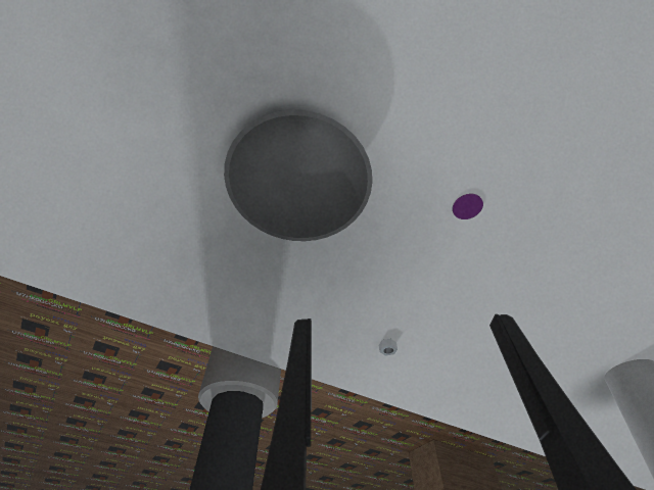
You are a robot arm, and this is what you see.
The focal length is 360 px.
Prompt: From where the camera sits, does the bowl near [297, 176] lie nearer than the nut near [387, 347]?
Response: yes

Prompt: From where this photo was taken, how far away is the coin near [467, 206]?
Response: The coin near [467, 206] sits 262 millimeters from the camera.

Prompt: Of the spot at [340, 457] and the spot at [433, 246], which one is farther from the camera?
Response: Of the spot at [433, 246] and the spot at [340, 457], the more distant from the viewpoint is the spot at [340, 457].

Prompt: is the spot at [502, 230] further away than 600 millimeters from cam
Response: no

